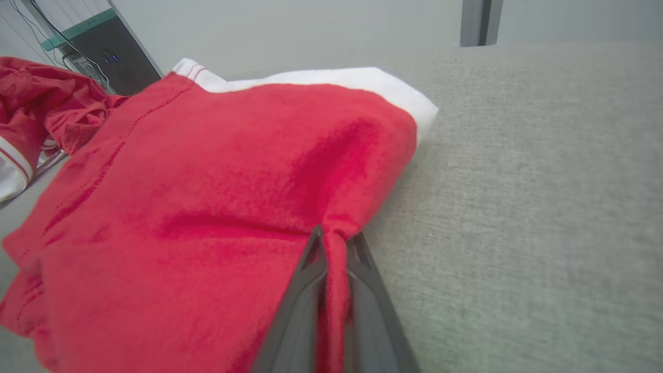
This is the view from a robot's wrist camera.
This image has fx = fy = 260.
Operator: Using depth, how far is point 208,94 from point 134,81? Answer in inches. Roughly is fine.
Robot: 82 inches
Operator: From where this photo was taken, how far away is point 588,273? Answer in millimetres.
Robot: 77 millimetres
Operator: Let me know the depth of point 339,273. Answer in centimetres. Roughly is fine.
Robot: 8 centimetres
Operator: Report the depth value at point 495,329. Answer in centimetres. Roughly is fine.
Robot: 8 centimetres
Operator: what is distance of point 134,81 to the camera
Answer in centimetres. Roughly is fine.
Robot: 165 centimetres
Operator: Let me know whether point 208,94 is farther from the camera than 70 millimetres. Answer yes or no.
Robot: yes
